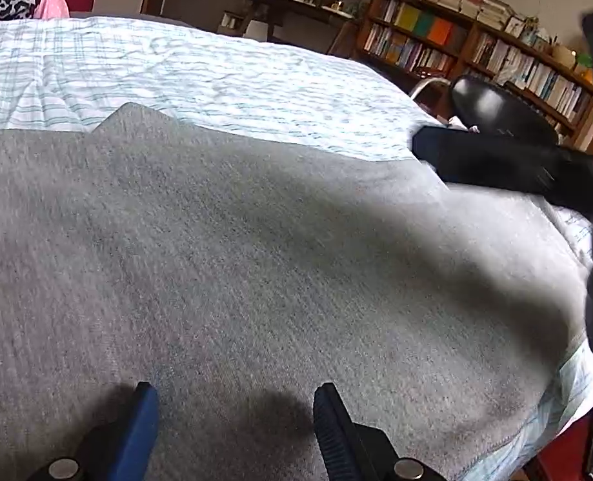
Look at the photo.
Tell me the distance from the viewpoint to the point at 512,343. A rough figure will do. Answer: ~8 in.
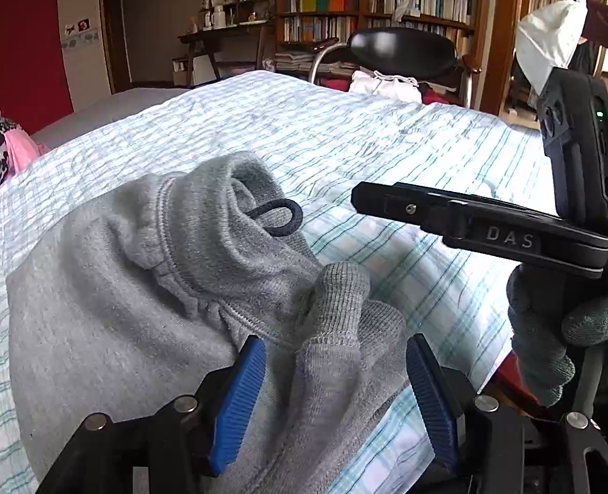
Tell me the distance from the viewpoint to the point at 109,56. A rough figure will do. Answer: ~114 in.
